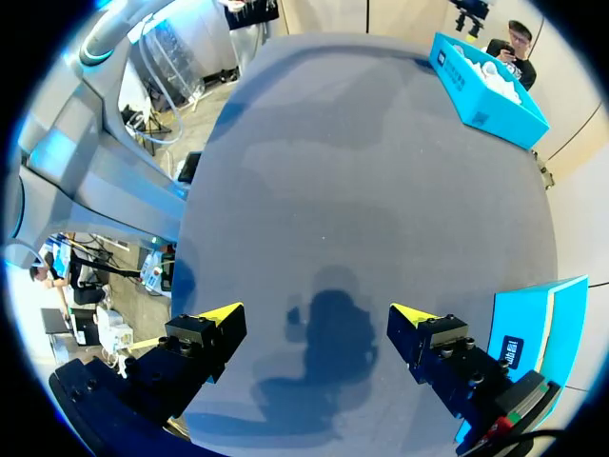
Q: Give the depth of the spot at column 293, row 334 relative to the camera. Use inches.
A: about 11.4 in
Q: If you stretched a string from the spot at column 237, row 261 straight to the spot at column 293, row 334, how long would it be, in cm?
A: about 15.6 cm
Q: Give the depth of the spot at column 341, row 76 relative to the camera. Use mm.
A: about 420 mm
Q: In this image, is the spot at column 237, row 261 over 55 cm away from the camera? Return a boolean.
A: false
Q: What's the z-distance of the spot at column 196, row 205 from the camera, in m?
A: about 0.364 m
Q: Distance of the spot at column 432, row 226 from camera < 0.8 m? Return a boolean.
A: true
